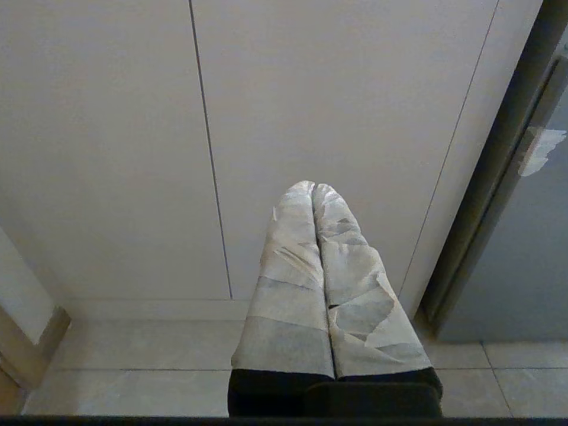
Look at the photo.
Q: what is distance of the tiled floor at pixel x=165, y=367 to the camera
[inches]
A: Approximately 43 inches.
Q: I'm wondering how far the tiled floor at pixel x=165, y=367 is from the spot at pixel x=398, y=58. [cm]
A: The distance is about 99 centimeters.
